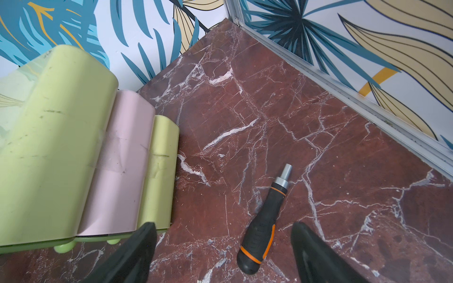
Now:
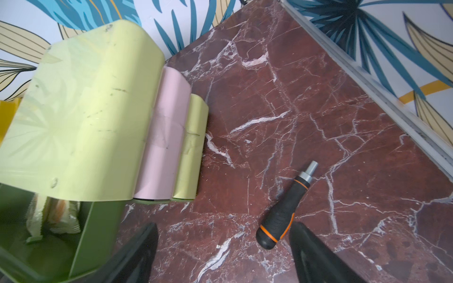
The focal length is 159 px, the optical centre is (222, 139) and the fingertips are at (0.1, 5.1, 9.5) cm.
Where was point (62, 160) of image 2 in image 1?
out of view
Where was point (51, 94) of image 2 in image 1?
out of view
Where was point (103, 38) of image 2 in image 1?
[40, 63]
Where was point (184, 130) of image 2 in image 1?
[149, 152]
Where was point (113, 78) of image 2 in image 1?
[45, 99]
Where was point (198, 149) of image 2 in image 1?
[169, 171]
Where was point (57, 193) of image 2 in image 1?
out of view
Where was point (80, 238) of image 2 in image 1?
out of view
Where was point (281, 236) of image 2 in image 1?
[264, 255]
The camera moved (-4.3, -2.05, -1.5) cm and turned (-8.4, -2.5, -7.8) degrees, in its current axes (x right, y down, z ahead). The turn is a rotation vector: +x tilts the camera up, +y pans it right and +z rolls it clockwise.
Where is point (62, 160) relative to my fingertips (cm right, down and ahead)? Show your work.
Same point in image 1: out of view, so can't triangulate
Estimated depth ≈ 15.1 cm
Right of the camera = (x − centre x) × depth / focal length = (62 − 222) × 15.1 / 159 = -15.2 cm
Down from the camera = (y − centre y) × depth / focal length = (160 − 139) × 15.1 / 159 = 2.0 cm
Offset = (right, down, depth) − fingertips = (-15.2, 2.0, 15.1) − (0.1, 5.1, 9.5) = (-15.3, -3.1, 5.6) cm
Would closing now pinch that exact spot? no
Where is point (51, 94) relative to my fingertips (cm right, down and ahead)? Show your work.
Same point in image 1: out of view, so can't triangulate
Estimated depth ≈ 19.3 cm
Right of the camera ≈ -20.8 cm
Down from the camera ≈ -5.1 cm
Offset = (right, down, depth) − fingertips = (-20.8, -5.1, 19.3) − (0.1, 5.1, 9.5) = (-20.9, -10.2, 9.8) cm
Would closing now pinch that exact spot? no
